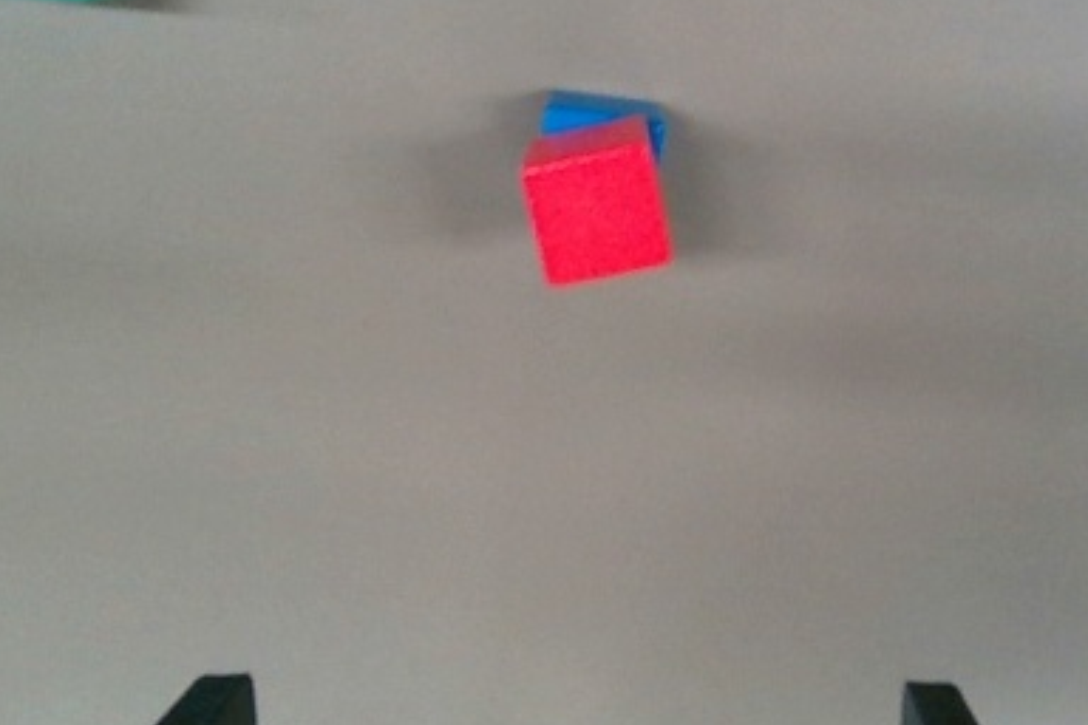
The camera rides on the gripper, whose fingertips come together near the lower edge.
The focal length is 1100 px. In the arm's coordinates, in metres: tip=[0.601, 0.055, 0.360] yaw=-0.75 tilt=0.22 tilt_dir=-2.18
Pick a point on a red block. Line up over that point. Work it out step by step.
Red block: pixel (590, 179)
Going straight down, the gripper lands at: (605, 236)
Error right in the picture ≈ -0.005 m
Error up in the picture ≈ 0.021 m
Picture right, in the arm's axes = (cos(yaw), sin(yaw)) = (cos(-0.75), sin(-0.75)) = (0.732, -0.682)
Picture up, in the arm's axes = (-sin(yaw), cos(yaw)) = (0.682, 0.732)
Move = error right · picture right + error up · picture up = -0.005 · (0.732, -0.682) + 0.021 · (0.682, 0.732) = (0.011, 0.019) m
New position = tip + move = (0.601, 0.055) + (0.011, 0.019) = (0.612, 0.074) m
Distance to move = √(0.011² + 0.019²) = 0.022 m
Lined up before the move (within 0.02 m)? 0.022 ≥ 0.02, so no
